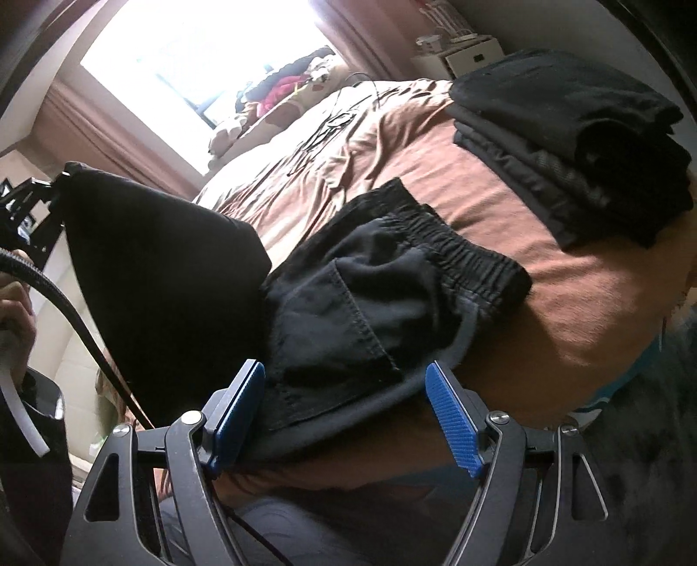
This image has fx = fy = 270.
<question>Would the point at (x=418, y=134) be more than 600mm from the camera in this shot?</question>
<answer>No.</answer>
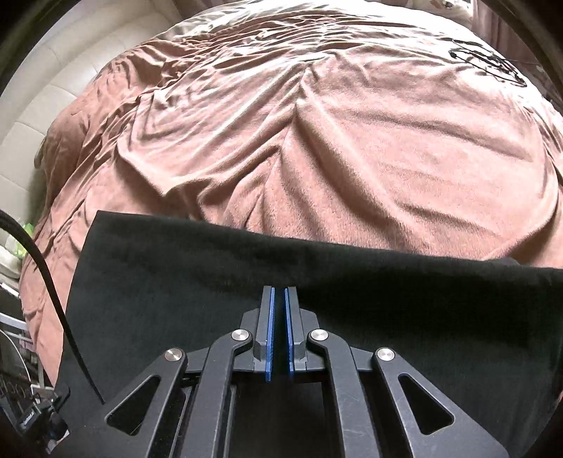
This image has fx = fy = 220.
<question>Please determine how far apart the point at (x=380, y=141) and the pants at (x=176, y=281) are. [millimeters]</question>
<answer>191mm.</answer>
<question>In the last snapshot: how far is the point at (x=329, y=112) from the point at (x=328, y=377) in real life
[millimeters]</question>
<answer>195mm.</answer>
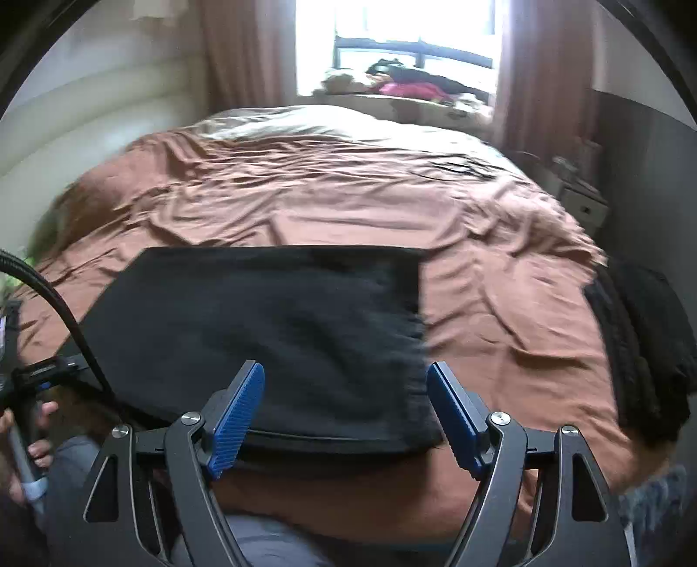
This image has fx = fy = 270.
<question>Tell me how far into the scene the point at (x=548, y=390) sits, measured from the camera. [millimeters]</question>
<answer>237mm.</answer>
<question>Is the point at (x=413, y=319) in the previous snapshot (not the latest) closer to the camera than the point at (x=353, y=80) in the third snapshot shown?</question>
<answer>Yes.</answer>
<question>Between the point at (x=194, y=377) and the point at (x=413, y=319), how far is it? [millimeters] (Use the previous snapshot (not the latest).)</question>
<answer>114mm.</answer>
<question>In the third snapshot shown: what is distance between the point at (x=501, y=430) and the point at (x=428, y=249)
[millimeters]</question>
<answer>384mm.</answer>
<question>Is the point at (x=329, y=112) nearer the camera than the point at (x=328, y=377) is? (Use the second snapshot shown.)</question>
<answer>No.</answer>
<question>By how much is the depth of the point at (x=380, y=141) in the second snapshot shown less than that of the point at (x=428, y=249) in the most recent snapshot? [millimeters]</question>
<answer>269mm.</answer>
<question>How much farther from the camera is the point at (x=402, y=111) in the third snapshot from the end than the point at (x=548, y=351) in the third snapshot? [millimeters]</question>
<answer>185mm.</answer>
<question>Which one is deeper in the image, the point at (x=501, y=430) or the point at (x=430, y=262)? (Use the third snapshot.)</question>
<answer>The point at (x=430, y=262).</answer>
